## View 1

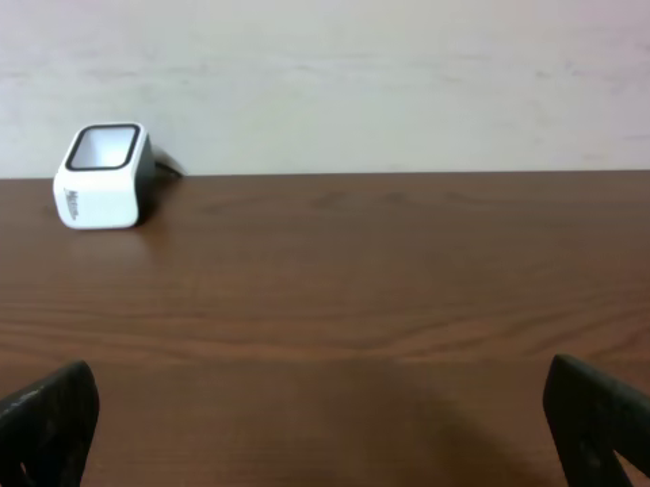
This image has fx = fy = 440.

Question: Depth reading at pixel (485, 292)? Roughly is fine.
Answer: Roughly 0.38 meters.

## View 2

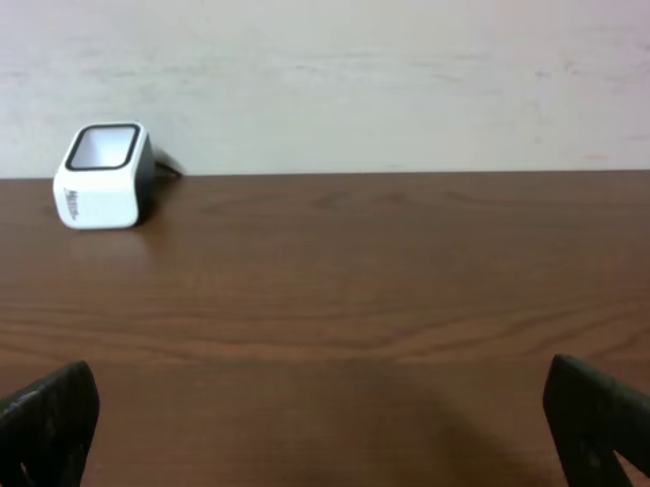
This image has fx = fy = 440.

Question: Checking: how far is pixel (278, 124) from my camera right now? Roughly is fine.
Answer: Roughly 0.57 meters.

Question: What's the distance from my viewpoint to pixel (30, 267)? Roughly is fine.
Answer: Roughly 0.42 meters.

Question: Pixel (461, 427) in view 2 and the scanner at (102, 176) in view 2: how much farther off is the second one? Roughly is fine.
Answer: Roughly 0.19 meters.

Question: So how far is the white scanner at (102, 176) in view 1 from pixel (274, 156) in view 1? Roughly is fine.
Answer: Roughly 0.22 meters.

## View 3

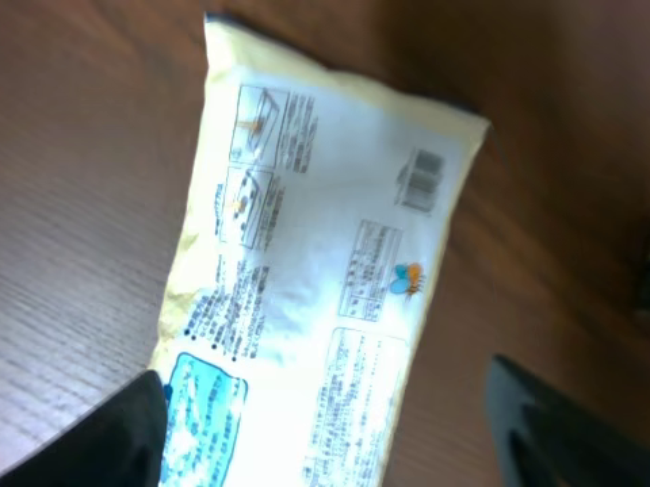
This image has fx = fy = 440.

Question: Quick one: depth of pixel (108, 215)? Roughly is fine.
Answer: Roughly 0.19 meters.

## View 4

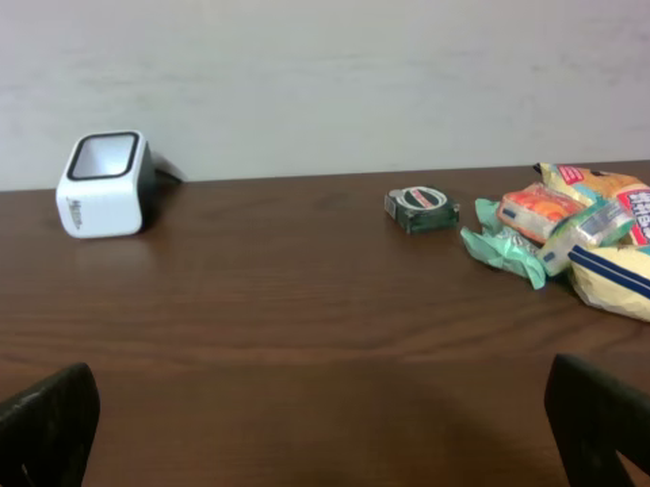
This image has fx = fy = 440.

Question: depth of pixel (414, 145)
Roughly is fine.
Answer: Roughly 0.60 meters.

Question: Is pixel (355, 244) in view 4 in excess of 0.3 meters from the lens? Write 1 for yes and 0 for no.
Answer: 1

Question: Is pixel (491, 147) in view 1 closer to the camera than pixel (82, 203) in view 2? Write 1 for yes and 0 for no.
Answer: 0

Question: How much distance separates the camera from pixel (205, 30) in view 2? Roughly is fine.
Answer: Roughly 0.51 meters.

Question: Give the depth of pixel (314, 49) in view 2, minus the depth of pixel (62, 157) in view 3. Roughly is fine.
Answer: 0.33 meters.

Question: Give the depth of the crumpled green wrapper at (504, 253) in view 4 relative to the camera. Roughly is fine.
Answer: Roughly 0.41 meters.

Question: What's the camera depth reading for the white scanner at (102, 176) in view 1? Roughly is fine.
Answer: Roughly 0.45 meters.

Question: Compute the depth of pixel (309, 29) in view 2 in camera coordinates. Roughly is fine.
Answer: Roughly 0.51 meters.

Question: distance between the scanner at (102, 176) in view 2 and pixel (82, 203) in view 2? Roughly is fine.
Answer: Roughly 0.04 meters.

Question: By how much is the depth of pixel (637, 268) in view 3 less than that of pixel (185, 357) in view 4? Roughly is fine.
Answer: 0.08 meters.

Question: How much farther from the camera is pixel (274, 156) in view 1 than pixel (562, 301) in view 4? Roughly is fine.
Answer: 0.21 meters.

